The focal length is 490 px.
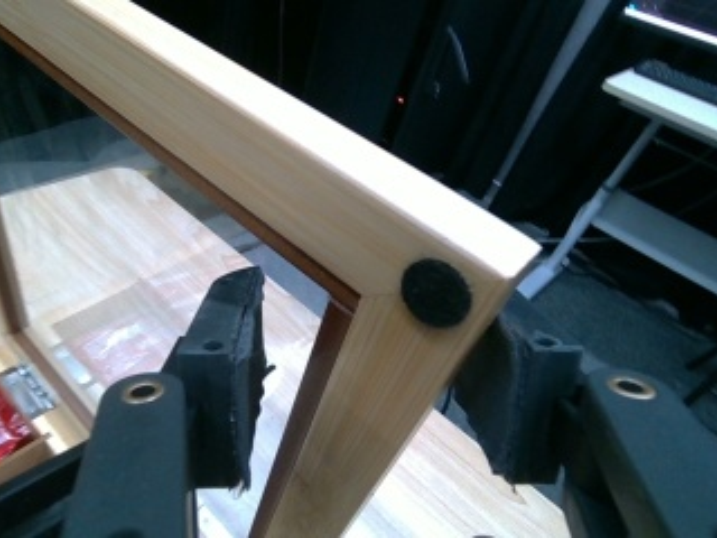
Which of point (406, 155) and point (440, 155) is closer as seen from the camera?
point (406, 155)

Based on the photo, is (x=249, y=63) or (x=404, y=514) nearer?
(x=404, y=514)

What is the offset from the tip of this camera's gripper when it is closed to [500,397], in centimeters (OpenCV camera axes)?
(2.4, 1.4, -3.4)

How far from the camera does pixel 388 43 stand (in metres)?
1.386

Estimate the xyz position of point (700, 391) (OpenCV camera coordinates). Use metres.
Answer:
(0.880, 0.317, 1.342)

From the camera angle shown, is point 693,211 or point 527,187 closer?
point 693,211

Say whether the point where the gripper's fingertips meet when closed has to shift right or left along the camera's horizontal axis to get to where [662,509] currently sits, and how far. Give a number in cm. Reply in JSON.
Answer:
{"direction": "right", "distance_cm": 3.2}

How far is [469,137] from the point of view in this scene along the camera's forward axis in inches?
80.70

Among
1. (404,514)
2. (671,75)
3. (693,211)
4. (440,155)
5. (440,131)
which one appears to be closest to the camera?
(404,514)

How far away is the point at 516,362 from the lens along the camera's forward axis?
7.5cm

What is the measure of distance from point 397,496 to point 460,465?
2.58 inches

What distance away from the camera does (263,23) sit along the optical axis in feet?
4.354

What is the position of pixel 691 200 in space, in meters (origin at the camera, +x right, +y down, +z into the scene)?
(1.034, -0.214, 1.616)

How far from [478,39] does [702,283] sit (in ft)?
3.366

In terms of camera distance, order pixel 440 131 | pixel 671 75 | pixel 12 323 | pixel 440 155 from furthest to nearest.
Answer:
pixel 440 155, pixel 440 131, pixel 671 75, pixel 12 323

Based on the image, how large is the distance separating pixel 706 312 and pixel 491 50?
3.948ft

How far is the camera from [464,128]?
203.2 cm

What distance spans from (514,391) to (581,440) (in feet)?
0.035

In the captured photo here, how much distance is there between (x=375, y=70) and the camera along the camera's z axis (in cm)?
143.8

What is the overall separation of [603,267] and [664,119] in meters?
0.866

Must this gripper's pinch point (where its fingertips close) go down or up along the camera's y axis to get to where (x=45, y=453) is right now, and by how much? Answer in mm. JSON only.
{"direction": "down", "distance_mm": 93}

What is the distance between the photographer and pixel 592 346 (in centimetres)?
162.4

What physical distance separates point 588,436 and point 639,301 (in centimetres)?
209.4

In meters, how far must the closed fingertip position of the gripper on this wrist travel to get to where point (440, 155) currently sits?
2.017

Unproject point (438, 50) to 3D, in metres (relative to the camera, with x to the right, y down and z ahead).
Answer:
(0.220, -0.612, 1.386)

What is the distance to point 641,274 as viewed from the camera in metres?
1.911

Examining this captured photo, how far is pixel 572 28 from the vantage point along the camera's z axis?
68.13 inches
